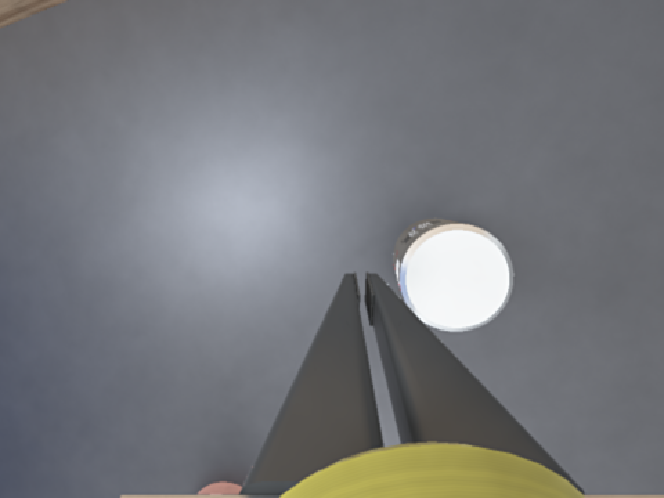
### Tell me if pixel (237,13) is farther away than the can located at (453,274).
Yep.

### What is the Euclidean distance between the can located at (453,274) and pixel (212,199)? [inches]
9.8

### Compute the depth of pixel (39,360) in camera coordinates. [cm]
42.6

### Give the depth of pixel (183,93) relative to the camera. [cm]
36.9

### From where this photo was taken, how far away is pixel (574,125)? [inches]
13.1

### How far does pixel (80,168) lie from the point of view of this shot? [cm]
39.1

